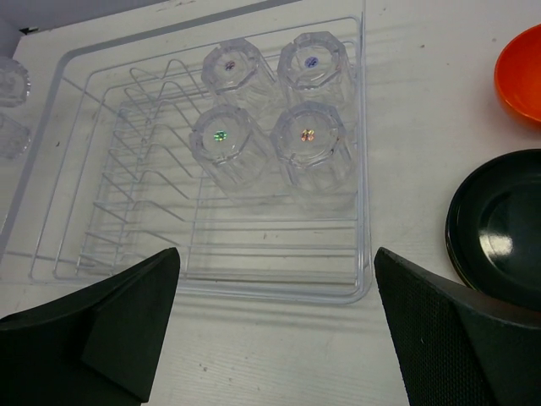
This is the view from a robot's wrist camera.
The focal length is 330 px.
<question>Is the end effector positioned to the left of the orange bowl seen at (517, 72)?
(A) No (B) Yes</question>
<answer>B</answer>
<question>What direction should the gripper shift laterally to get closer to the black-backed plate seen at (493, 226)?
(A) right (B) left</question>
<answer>A</answer>
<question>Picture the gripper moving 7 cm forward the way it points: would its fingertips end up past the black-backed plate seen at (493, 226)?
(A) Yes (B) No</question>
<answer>B</answer>
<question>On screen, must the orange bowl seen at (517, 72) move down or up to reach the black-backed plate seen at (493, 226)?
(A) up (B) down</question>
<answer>B</answer>
